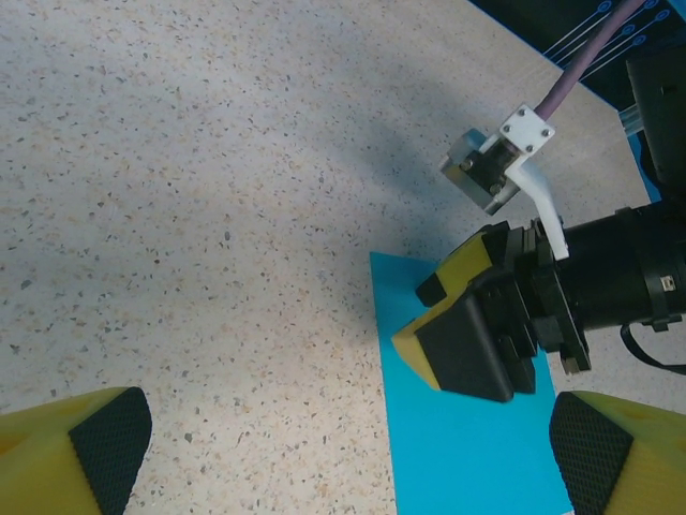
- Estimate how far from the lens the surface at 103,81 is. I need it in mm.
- 227 millimeters
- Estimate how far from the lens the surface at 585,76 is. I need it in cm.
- 71.7 centimeters
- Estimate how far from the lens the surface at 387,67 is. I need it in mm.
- 385 millimeters
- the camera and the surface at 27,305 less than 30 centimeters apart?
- Yes
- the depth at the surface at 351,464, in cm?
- 23.1 centimeters
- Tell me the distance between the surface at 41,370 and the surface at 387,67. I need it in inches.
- 13.8 inches
